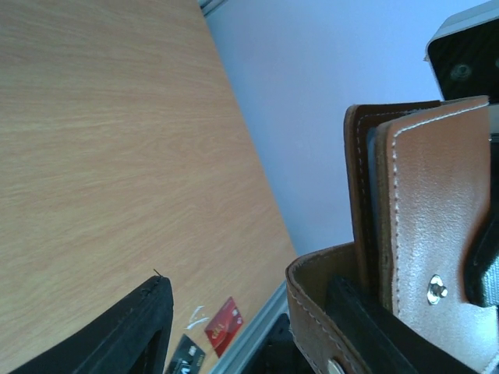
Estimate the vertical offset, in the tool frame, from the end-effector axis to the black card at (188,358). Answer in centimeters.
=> Shift 32.8 cm down.
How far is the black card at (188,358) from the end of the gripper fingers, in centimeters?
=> 39.4 cm away.
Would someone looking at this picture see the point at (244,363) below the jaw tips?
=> Yes.
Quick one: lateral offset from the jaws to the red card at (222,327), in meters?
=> I'd say 0.044 m left.
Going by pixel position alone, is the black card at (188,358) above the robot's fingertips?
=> No.
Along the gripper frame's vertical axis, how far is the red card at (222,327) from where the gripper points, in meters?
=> Shift 0.348 m down.
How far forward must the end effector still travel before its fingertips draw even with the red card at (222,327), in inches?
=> Looks like 10.5 in.
